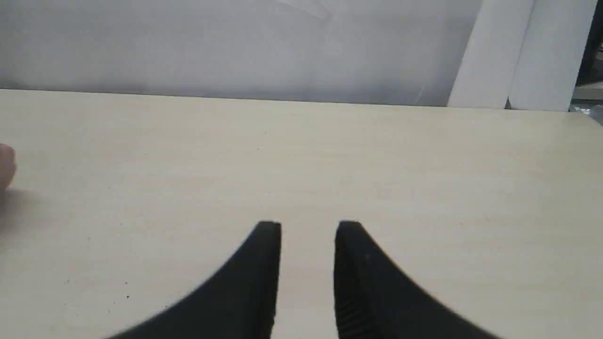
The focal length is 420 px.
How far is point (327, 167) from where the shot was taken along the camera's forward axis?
0.519 meters

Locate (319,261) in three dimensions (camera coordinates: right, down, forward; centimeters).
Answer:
(1.6, 9.2, 37.7)

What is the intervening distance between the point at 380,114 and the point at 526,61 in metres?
0.248

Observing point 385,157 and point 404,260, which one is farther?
point 385,157

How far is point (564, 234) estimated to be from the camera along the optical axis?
43.5 cm

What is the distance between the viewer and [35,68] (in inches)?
25.76

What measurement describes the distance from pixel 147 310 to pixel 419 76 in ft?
1.782

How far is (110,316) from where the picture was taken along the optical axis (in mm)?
315

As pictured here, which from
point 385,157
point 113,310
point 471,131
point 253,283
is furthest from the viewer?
point 471,131

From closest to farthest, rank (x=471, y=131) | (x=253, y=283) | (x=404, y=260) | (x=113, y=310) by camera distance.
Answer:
(x=253, y=283) < (x=113, y=310) < (x=404, y=260) < (x=471, y=131)

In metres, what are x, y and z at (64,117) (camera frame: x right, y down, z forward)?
(-0.329, -0.058, 0.588)

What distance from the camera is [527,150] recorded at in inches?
23.41

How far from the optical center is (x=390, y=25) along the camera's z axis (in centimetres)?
64.5

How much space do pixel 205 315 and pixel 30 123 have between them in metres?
0.613

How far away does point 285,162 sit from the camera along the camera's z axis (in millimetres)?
523

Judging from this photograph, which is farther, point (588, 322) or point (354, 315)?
point (588, 322)

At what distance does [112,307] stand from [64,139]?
0.299 metres

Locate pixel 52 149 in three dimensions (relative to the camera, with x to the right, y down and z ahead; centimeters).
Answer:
(-30.3, -1.2, 51.4)

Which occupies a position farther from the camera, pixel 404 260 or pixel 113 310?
pixel 404 260

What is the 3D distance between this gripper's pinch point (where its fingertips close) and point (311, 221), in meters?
0.306

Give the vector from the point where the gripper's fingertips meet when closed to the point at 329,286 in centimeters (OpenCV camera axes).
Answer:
(2.1, 8.0, 23.1)

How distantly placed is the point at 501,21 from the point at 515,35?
34 mm

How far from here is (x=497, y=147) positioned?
0.594 meters

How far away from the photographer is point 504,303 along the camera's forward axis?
350 millimetres

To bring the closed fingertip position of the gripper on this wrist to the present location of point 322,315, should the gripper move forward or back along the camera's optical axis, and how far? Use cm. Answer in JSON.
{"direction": "forward", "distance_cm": 20.6}

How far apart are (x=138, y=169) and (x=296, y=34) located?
31.4cm

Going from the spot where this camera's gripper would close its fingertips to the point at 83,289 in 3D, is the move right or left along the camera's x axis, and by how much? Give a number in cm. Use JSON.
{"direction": "left", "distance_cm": 17.5}
